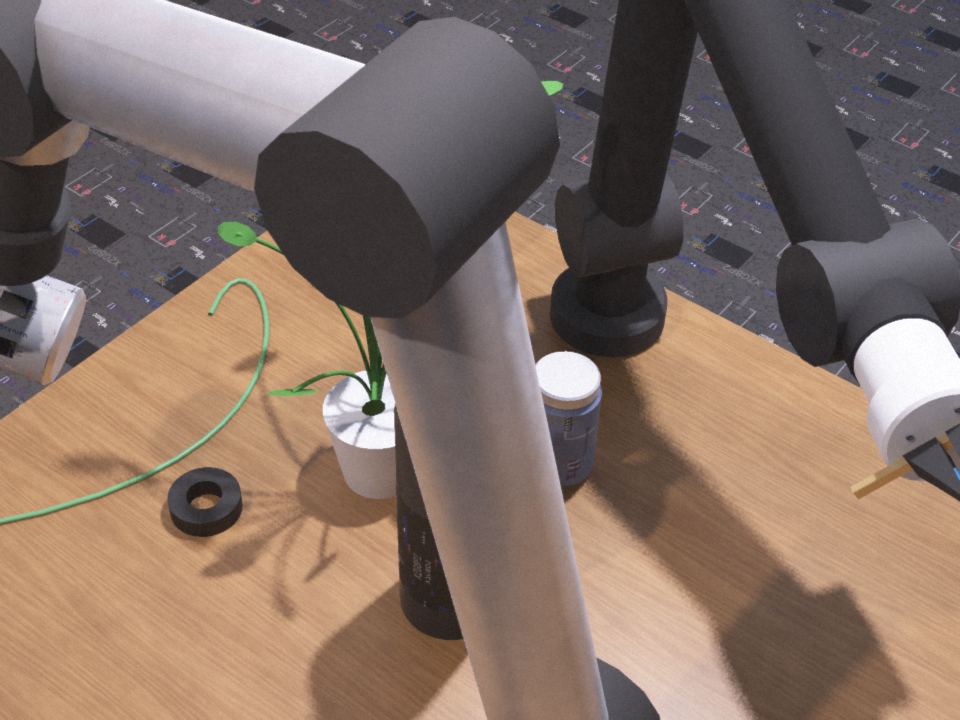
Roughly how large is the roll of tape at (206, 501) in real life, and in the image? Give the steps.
Real size ≈ 6.2 cm
Opposite edges: (169, 507), (240, 496)
Size in pixels = √((240 − 169)² + (507 − 496)²) = 72 px
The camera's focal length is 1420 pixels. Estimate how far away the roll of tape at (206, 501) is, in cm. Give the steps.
Distance = focal length × real size / size in pixels = 1420 × 6.2 / 72 = 122.3 cm
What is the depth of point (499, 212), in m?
0.670
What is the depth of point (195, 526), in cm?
124.0
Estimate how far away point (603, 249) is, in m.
1.322
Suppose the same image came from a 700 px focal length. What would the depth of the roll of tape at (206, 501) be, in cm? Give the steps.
Distance = focal length × real size / size in pixels = 700 × 6.2 / 72 = 60.3 cm
